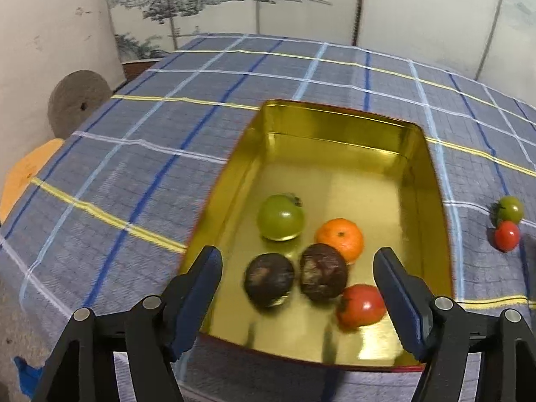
**Estimate how far from the lens the tangerine at x=338, y=233 is. (Unit: inches) Roughly is fine.**
7 inches

**What is the depth value of the dark fruit at x=322, y=264, in inches? Roughly is fine.**
7 inches

**Work out how far the green tomato at x=279, y=214 is from the dark fruit at x=322, y=264. (Unit: inches) Roughly is fine.**
2 inches

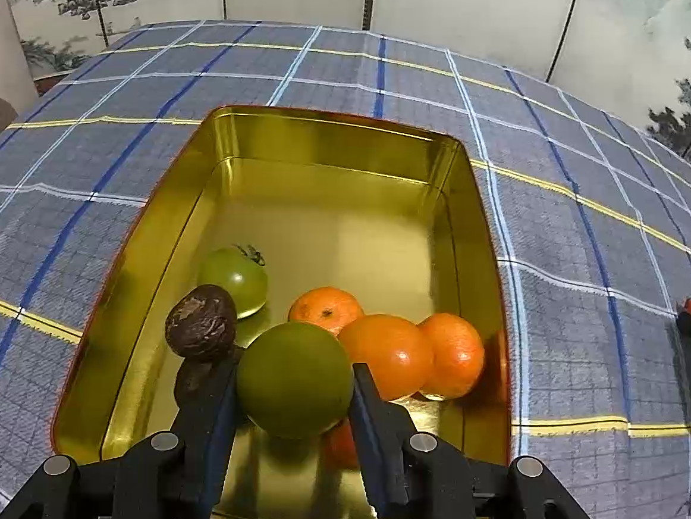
**Estimate how far from the lens the green round fruit at x=295, y=374 is. (Unit: inches) Roughly is fine.**
4 inches

